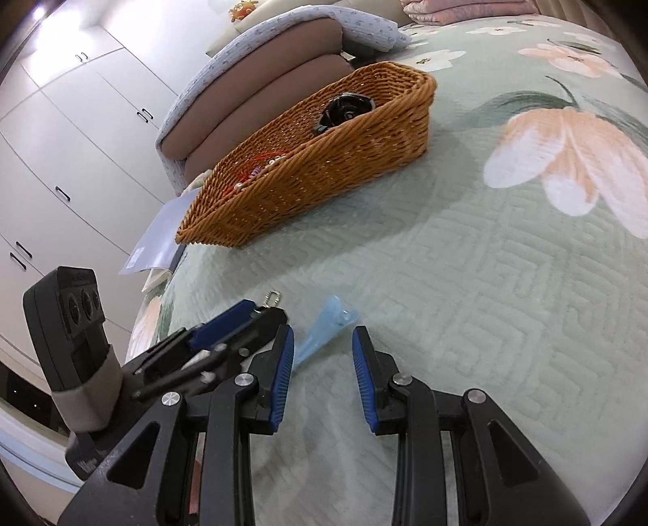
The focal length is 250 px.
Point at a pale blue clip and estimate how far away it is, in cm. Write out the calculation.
Location: (324, 330)
Opposite edges: (296, 368), (344, 307)
Size in the image = sqrt((344 - 296)**2 + (368 - 307)**2) = 78 px
Actual size ~ 4.8 cm
Depth = focal length * actual size / size in the image = 250 * 4.8 / 78 = 15.4 cm
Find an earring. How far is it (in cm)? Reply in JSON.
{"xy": [272, 297], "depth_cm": 19.2}
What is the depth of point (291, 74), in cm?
48.2
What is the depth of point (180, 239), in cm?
22.5
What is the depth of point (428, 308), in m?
0.118
